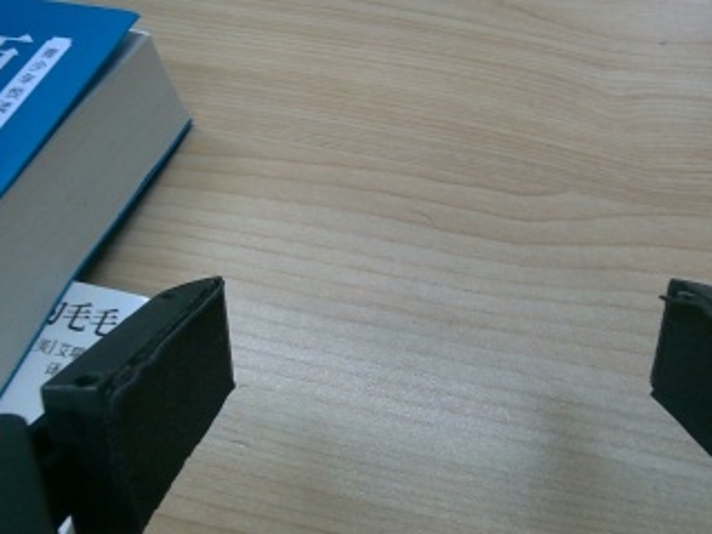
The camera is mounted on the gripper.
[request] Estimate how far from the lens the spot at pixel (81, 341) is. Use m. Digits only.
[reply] 0.133
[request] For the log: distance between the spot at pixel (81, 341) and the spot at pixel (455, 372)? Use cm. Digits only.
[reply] 9.9
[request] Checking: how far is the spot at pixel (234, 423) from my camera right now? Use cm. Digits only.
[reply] 13.0
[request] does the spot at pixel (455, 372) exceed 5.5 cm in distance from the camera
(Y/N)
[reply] Y
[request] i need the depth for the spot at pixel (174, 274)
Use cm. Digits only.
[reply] 15.3
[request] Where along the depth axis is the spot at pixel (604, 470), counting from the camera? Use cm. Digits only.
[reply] 11.3
